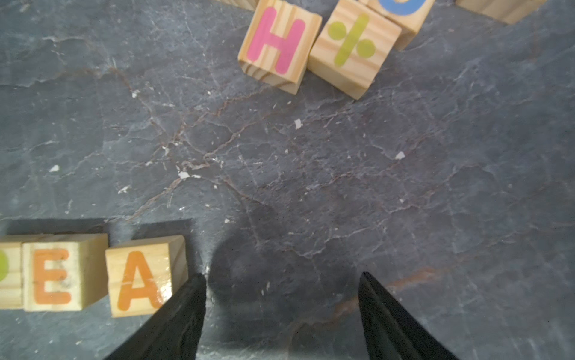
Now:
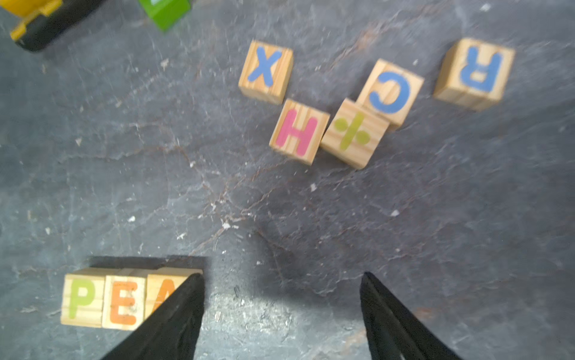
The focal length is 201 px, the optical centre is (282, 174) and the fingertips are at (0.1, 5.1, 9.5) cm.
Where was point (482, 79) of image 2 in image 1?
out of view
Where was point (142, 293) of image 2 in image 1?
[76, 262]
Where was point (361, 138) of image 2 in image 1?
[363, 49]
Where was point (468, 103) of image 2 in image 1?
[498, 12]
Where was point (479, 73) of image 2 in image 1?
out of view
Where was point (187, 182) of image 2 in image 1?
[128, 118]
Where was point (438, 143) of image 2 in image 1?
[458, 66]
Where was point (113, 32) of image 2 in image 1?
out of view
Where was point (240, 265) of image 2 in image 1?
[203, 225]
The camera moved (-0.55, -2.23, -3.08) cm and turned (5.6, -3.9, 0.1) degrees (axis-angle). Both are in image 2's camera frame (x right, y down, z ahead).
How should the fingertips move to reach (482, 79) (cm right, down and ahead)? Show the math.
Match in image 1: out of view, so can't triangulate
Depth by eye ≈ 11.9 cm
Right of the camera ≈ 11.9 cm
Down from the camera ≈ -5.2 cm
From the fingertips = (right, down, depth) - fingertips = (11.9, -5.2, 11.9) - (0.1, 5.1, 9.5) = (11.8, -10.3, 2.4) cm
Would closing now pinch that exact spot? no
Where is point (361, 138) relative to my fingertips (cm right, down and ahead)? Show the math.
Match in image 1: (363, 49)
Lens distortion: small
Corrected for the turn = (363, 49) rotated by (-5.6, 3.9, -0.1) degrees = (374, 71)
Parallax in y = 71 - 138 = -67 px
Pixels from centre = 71 - 174 = -103 px
Depth = (focal length · move down - pixels from centre · move ahead) / parallax = (201 · (-2.23) - (-103) · (-3.08)) / (-67) = (-448.23 - 317.24) / (-67) = -765.47 / (-67) = 11.4 cm
Right of the camera = (x - centre x) · depth / focal length = (361 - 282) · 11.4 / 201 = 4.5 cm
Down from the camera = (y - centre y) · depth / focal length = (138 - 174) · 11.4 / 201 = -2.0 cm
From the fingertips = (right, down, depth) - fingertips = (4.5, -2.0, 11.4) - (0.1, 5.1, 9.5) = (4.4, -7.1, 1.9) cm
Would closing now pinch that exact spot? no
